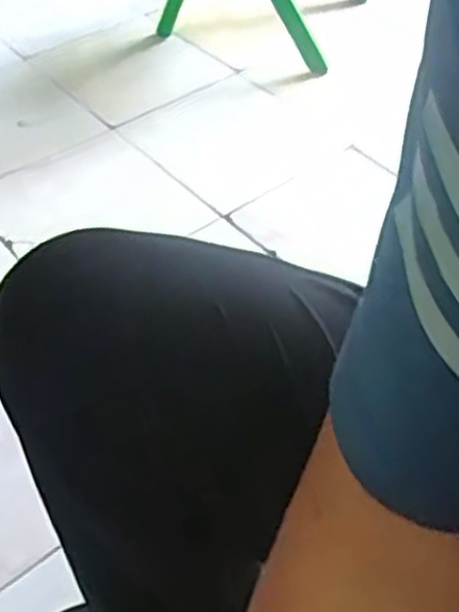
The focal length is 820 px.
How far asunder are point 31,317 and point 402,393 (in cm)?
30.7

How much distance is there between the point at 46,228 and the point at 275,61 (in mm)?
673

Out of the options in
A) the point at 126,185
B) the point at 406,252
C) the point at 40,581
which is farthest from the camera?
the point at 126,185

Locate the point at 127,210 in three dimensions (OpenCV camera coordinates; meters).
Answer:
(-0.159, -0.149, 1.268)

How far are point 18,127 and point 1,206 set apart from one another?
185 mm

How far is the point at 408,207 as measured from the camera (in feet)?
0.916

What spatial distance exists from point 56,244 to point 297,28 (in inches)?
46.64

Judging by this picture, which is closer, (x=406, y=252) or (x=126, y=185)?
(x=406, y=252)

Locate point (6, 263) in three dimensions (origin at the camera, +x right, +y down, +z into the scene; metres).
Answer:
(-0.324, -0.061, 1.179)

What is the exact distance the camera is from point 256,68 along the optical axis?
1627 mm

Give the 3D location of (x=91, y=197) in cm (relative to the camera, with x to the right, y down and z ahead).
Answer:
(-22.2, -17.4, 129.7)

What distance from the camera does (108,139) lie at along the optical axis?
137.9 cm

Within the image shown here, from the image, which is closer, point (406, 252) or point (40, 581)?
point (406, 252)

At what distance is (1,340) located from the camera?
0.531 meters

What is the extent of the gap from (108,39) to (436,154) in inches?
57.94

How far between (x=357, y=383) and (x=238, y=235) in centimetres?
99.4

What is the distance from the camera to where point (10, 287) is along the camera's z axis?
0.505m

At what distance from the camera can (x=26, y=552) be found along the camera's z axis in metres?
0.893

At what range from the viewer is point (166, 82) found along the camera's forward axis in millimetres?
1492

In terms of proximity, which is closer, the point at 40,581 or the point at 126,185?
the point at 40,581

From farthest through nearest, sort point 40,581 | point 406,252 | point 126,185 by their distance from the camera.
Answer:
point 126,185 > point 40,581 > point 406,252

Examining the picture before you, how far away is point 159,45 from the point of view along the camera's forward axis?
1.560 metres

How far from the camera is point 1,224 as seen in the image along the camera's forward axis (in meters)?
1.245
